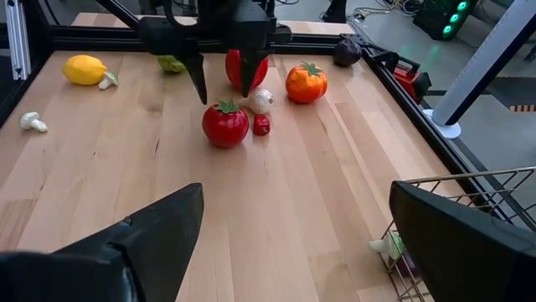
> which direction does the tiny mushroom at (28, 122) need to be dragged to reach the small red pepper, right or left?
Right
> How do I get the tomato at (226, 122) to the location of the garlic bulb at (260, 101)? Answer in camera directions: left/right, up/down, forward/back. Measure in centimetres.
Right by 5 cm, then up by 4 cm, then forward by 8 cm
